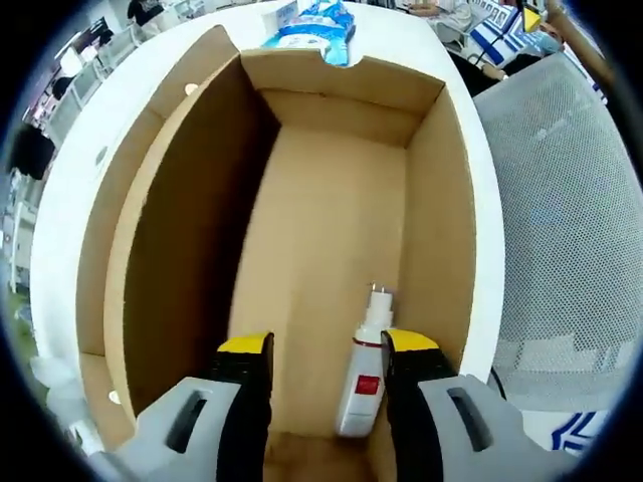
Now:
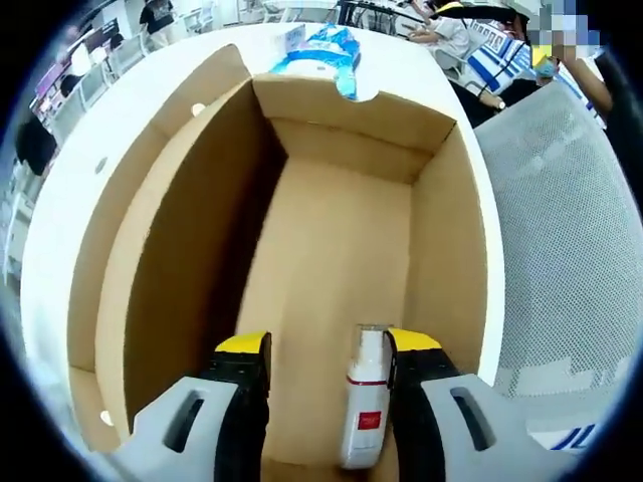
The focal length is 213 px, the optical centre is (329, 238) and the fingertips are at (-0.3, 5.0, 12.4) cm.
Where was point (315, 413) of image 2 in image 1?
[314, 381]
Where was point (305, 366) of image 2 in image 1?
[305, 333]
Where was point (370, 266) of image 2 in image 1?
[366, 228]
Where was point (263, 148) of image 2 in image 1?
[256, 119]
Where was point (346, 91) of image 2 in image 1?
[337, 61]
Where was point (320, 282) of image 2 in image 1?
[318, 247]
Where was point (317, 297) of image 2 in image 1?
[315, 262]
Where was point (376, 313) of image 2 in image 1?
[375, 276]
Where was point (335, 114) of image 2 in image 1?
[323, 81]
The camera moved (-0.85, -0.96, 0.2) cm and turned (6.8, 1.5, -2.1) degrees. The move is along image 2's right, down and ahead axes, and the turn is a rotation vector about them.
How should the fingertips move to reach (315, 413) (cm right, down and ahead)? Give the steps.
Same point in image 1: (314, 381)
Lens distortion: large, but it has little effect on this depth
Without the rotation = (314, 381) rotated by (-6.8, -1.5, 2.1) degrees = (300, 421)
Parallax in x = 300 - 315 = -15 px
Pixels from centre = 300 - 329 = -29 px
Depth = (focal length * move right - pixels from centre * move ahead) / parallax = (213 * (-0.85) - (-29) * 0.2) / (-15) = (-181.05 - (-5.8)) / (-15) = -175.25 / (-15) = 11.7 cm
Right of the camera ≈ -1.0 cm
Down from the camera ≈ 12.9 cm
From the fingertips = (right, down, depth) - fingertips = (-1.0, 12.9, 11.7) - (-0.3, 5.0, 12.4) = (-0.7, 7.9, -0.7) cm
Would the fingertips close on that exact spot? no
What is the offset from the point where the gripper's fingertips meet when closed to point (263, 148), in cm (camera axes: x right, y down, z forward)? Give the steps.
Same point in image 1: (256, 119)
Lens distortion: too large to triangulate
Estimated depth ≈ 16.3 cm
Right of the camera ≈ -5.6 cm
Down from the camera ≈ -7.7 cm
From the fingertips = (right, down, depth) - fingertips = (-5.6, -7.7, 16.3) - (-0.3, 5.0, 12.4) = (-5.3, -12.7, 3.9) cm
Would the fingertips close on that exact spot? no
